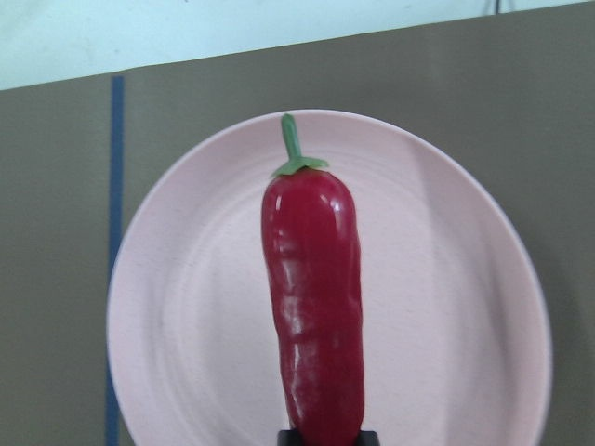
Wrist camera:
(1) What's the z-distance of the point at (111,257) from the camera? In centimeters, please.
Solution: Looks like 28.5 cm.
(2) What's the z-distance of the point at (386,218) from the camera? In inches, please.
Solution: Roughly 9.3 in.
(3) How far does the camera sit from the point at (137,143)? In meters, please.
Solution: The point at (137,143) sits about 0.291 m away.
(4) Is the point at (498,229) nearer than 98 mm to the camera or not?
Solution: No.
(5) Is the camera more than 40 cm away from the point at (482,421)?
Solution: No.
